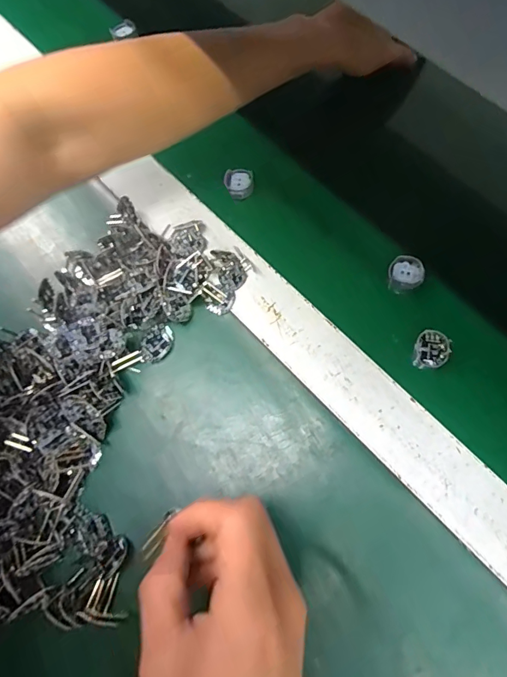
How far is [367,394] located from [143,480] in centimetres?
16.9

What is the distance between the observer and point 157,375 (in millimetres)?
343

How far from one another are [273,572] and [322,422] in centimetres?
12.3

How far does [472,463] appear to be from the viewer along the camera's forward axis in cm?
29.2

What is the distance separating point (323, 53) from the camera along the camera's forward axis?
331 millimetres

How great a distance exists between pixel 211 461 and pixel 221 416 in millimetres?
31

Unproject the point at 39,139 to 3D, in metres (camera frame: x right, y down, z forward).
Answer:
(-0.128, -0.124, 0.272)

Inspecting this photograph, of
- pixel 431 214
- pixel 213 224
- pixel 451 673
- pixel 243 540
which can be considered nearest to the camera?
pixel 243 540

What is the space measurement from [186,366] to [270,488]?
109 millimetres

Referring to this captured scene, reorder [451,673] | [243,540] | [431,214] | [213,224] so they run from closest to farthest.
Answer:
1. [243,540]
2. [451,673]
3. [213,224]
4. [431,214]

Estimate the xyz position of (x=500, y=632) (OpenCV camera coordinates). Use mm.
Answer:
(157, 182, 265)

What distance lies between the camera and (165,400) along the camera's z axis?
33.8 centimetres

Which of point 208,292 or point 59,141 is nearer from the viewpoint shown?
point 59,141

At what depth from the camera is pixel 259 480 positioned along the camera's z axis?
310 mm

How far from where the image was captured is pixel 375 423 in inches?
12.12

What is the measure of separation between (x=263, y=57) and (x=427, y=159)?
21.37 inches

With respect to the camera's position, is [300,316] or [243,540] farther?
[300,316]

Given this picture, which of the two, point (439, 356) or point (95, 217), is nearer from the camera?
point (439, 356)

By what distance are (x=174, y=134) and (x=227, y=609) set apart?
31.2cm

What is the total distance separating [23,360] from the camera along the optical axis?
1.158 ft

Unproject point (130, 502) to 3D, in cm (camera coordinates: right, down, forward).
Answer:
(-7.9, 10.8, 32.1)

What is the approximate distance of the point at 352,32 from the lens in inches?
12.40

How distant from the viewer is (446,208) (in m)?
0.767
